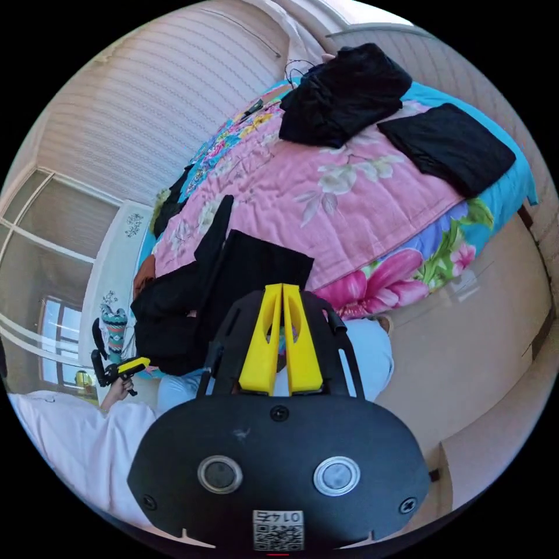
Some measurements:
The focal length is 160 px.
<question>What is the true 3D distance from the point at (321, 241) to the point at (250, 377)? Use a full sentence.</question>
<answer>distance from the point at (321, 241) to the point at (250, 377) is roughly 0.226 meters</answer>
<question>Could you figure out which of the point at (223, 147) and the point at (321, 241) is farther away? Use a full sentence.</question>
<answer>Ranking the point at (223, 147) and the point at (321, 241) by depth, the farther comes out as the point at (223, 147).</answer>
<question>what is distance of the point at (232, 198) to the camera
Use a full sentence.</question>
<answer>The point at (232, 198) is at a depth of 0.422 meters.</answer>
<question>How far are the point at (351, 250) and the point at (223, 147) from each other? Use a full sentence.</question>
<answer>A string stretched from the point at (351, 250) to the point at (223, 147) would measure 1.025 meters.</answer>
